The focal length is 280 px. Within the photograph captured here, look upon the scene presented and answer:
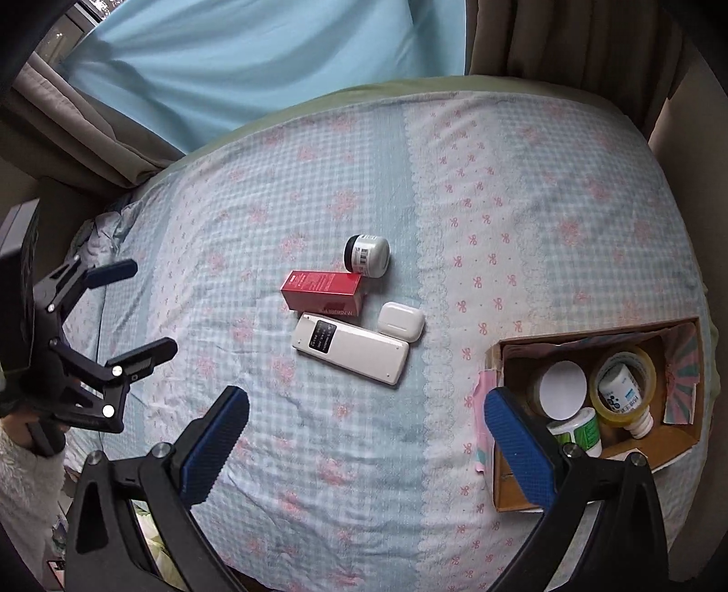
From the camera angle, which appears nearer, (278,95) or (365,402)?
(365,402)

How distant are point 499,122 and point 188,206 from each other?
687 mm

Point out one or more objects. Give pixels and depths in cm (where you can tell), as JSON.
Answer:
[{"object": "yellow tape roll", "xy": [629, 391]}, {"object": "white earbud case", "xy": [401, 321], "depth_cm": 35.1}, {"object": "white-lidded jar", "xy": [562, 389], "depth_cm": 24.9}, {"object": "green-labelled jar", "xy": [575, 432], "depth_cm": 21.4}, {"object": "cardboard box", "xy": [505, 474]}, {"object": "red box", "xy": [321, 291], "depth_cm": 35.4}]

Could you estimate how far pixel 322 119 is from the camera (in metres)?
0.480

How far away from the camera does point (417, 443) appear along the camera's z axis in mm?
324

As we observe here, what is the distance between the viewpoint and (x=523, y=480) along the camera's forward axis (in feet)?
0.232

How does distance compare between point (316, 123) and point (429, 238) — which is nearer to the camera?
point (429, 238)

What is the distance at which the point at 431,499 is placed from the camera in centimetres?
29.8

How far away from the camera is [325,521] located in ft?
1.043

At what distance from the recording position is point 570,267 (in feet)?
1.013

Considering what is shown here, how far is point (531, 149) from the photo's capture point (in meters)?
0.358

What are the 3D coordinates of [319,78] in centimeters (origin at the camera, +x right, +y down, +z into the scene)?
(-13.3, -68.8, 62.6)

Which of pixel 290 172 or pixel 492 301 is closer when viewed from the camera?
pixel 492 301

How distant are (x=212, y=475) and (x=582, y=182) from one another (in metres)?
0.547

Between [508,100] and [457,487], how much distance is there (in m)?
0.663

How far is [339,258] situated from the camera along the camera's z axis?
16.02 inches

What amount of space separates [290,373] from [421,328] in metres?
0.194

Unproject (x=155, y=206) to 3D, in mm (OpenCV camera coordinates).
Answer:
(-590, -285, 596)
